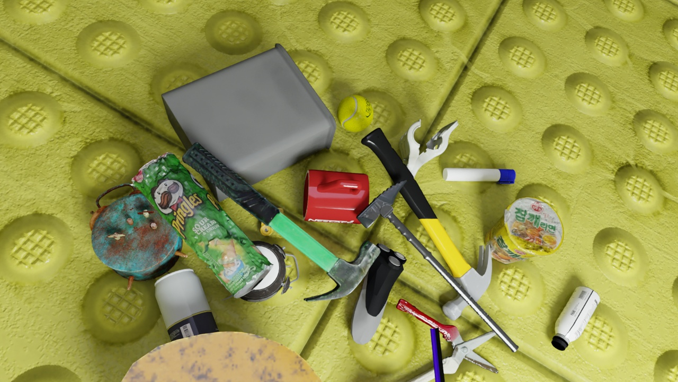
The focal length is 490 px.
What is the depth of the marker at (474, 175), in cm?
89.4
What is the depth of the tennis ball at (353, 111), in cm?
87.6
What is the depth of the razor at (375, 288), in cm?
75.7
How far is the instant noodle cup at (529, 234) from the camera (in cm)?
80.8
